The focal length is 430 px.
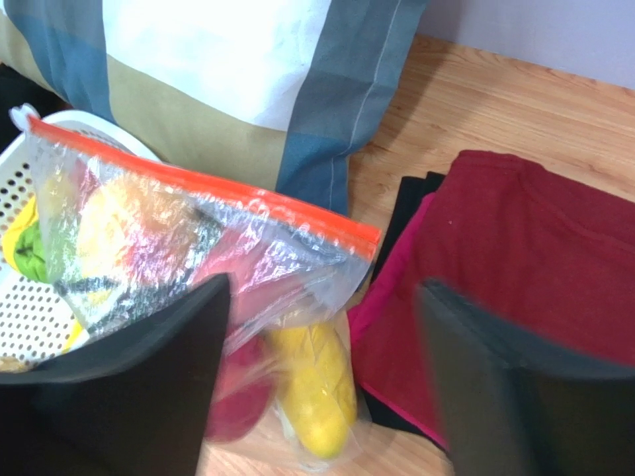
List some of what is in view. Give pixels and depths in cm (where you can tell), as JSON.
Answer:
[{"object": "folded dark red cloth", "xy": [604, 258], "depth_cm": 29.5}, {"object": "thin orange-red zipper strip", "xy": [206, 183]}]

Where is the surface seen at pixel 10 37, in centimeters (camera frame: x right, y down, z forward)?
(-34.4, -22.6, 48.0)

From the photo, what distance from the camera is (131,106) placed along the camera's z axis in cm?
38.0

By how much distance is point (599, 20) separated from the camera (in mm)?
345

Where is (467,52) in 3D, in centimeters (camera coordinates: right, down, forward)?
(15.8, -19.5, 44.2)

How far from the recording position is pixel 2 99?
0.531 meters

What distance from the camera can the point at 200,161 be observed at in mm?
357

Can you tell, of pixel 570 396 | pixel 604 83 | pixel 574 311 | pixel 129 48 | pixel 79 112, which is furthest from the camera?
pixel 79 112

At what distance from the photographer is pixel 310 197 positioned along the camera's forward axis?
365 mm

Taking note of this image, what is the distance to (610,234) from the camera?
302 mm

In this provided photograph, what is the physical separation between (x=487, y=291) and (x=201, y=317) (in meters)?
0.246

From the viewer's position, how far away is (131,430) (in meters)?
0.080

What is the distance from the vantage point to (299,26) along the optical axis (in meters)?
0.291

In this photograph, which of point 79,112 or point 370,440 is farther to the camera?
point 79,112

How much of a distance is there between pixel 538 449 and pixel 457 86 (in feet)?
1.384

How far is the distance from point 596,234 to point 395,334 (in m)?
0.163

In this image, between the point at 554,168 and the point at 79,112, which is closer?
the point at 554,168

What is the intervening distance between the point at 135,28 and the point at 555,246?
1.202 feet
